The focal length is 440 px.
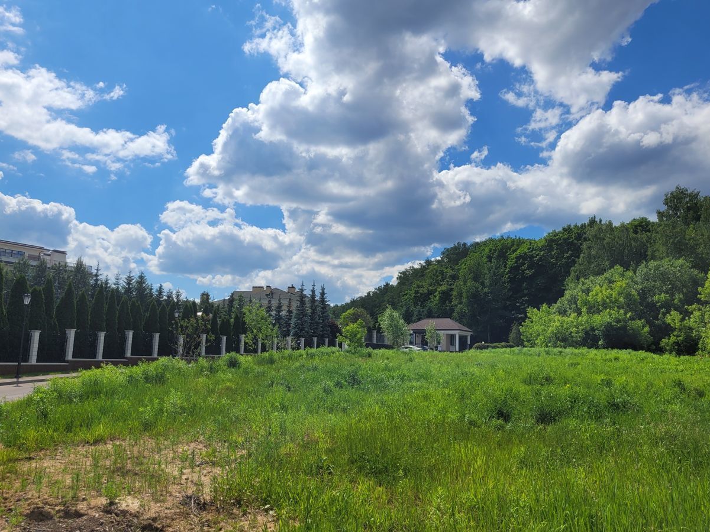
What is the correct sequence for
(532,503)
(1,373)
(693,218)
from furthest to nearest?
(693,218) > (1,373) > (532,503)

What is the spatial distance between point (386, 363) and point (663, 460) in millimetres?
15421

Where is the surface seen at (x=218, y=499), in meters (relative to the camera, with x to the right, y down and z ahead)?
(-1.71, 2.92, 5.53)

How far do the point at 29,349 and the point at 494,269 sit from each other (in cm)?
6577

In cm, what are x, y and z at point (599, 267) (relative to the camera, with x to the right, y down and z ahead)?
(2990, 22, 5359)

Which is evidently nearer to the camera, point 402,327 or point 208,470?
point 208,470

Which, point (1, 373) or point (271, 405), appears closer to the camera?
point (271, 405)

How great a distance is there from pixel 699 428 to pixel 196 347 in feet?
127

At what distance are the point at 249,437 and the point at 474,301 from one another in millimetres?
71222

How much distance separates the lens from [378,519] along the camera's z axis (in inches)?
189

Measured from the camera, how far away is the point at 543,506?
472 cm

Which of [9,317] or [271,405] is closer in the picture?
[271,405]

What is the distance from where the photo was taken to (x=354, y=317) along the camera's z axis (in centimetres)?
6906

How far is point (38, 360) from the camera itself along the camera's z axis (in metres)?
28.7

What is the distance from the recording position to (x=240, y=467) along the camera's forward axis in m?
6.26

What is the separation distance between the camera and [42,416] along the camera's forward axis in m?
9.48

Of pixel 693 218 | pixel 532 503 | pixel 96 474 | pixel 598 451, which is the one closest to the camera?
pixel 532 503

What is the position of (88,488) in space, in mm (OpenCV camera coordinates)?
(-3504, 2934, 5833)

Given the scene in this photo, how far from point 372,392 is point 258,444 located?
6.35 meters

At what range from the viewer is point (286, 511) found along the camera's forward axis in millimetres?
5064

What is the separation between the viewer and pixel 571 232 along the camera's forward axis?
71.6 meters

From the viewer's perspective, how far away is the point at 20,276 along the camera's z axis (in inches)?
1105

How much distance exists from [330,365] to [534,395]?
34.3 feet
